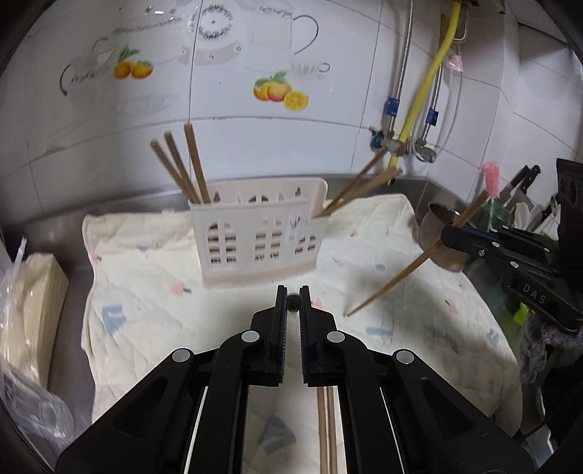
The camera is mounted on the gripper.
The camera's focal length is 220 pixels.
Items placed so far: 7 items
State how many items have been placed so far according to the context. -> So far, 7 items have been placed.
checking depth order, the quilt at (153, 292) or point (332, 100) nearer the camera? -> The quilt at (153, 292)
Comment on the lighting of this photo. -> The scene is brightly and fairly evenly lit, with the white tiles and cloth clearly visible.
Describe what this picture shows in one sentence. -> A black gripper is held above a counter covered with a pale patterned cloth, where a white slotted holder with wooden sticks stands against a tiled wall decorated with fruit pictures.
Which sits in front relative to the camera, point (157, 143) or point (241, 121)? -> Point (157, 143)
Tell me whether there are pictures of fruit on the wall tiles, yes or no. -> Yes, there are.
Depth estimate for point (366, 320), please. Report lengths in centimetres. -> 30.9 cm
